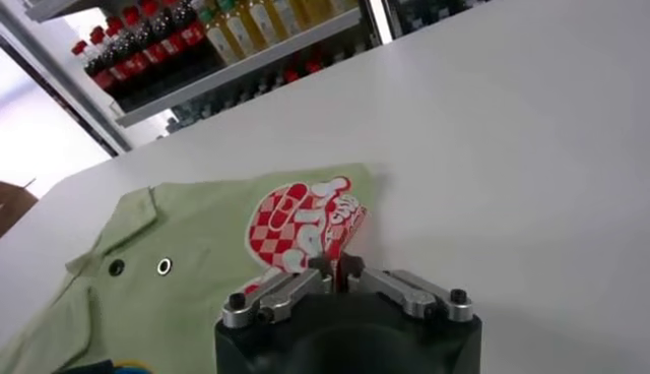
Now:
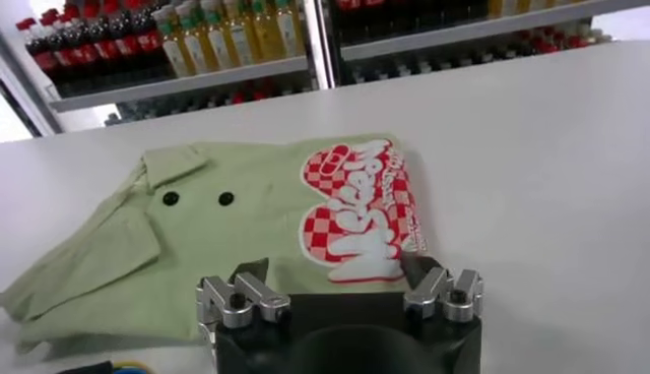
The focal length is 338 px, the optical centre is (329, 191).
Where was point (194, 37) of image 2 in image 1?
[236, 17]
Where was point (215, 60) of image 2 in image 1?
[261, 37]
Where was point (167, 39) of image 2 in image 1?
[209, 27]
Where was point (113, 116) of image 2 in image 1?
[171, 120]
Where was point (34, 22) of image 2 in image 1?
[85, 44]
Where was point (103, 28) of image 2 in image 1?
[147, 33]
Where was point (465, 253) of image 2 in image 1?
out of view
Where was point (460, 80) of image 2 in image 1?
out of view
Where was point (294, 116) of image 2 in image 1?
[391, 73]
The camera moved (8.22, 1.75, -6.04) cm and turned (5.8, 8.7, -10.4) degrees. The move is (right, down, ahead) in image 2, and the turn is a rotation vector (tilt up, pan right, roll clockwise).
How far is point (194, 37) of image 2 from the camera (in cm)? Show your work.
Same point in image 1: (236, 17)
Lens distortion: small
Without the rotation = (236, 17) rotated by (-5.8, -8.7, 10.4) degrees = (215, 33)
Shift in x = 215 - 194 = 21 px
Pixels from centre = 215 - 329 = -114 px
Depth = (focal length * move right - pixels from centre * move ahead) / shift = (338 * 8.22 - (-114) * (-6.04)) / 21 = (2778.36 - 688.56) / 21 = 2089.8 / 21 = 99.5 cm
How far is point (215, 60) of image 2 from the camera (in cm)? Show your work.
Same point in image 1: (261, 37)
Lens distortion: small
Without the rotation = (261, 37) rotated by (-5.8, -8.7, 10.4) degrees = (236, 58)
Shift in x = 236 - 215 = 21 px
Pixels from centre = 236 - 329 = -93 px
Depth = (focal length * move right - pixels from centre * move ahead) / shift = (338 * 8.22 - (-93) * (-6.04)) / 21 = (2778.36 - 561.72) / 21 = 2216.64 / 21 = 105.6 cm
